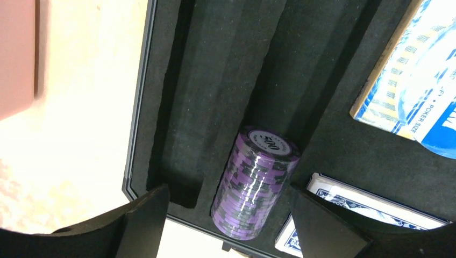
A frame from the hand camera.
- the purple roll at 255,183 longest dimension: 73 mm
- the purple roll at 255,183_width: 36 mm
